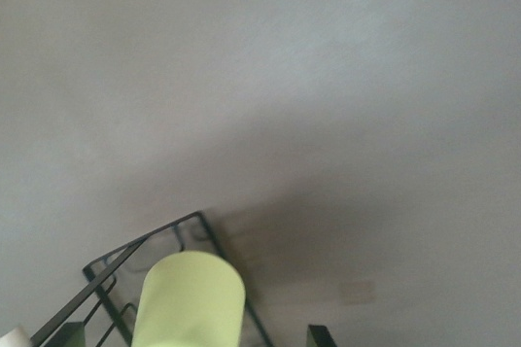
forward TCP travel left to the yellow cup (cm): 2.6
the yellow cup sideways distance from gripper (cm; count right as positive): -0.6
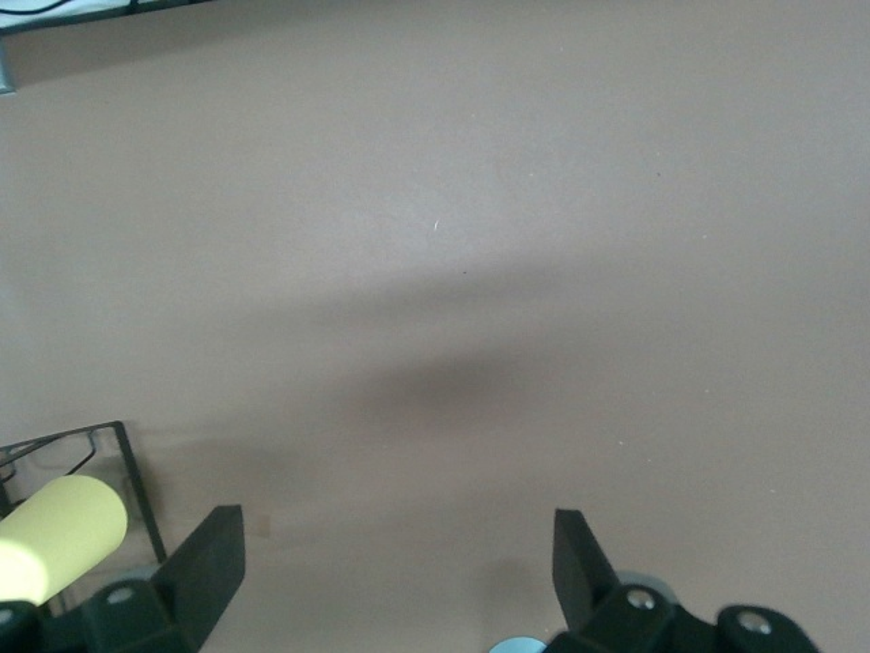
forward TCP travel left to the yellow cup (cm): 22.3
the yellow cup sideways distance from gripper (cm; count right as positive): -26.6
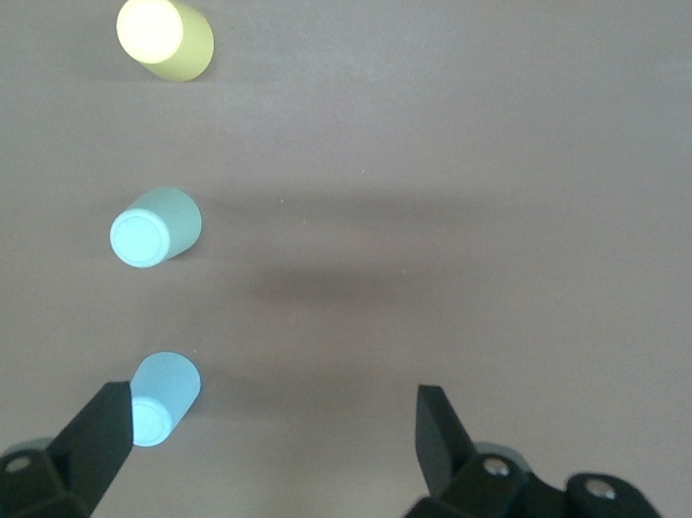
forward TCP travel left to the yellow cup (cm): 26.7
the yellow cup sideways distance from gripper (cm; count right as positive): -11.2
